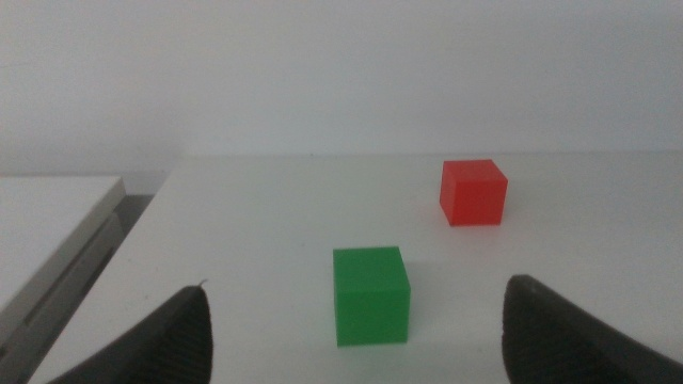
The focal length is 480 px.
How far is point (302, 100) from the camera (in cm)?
63.0
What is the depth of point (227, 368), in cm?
33.6
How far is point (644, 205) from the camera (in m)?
0.54
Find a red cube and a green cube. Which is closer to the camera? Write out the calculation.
Red cube: at (473, 179), depth ≈ 47.1 cm
Green cube: at (370, 277), depth ≈ 33.9 cm
Comparison: 33.9 < 47.1
Closer to the camera: green cube
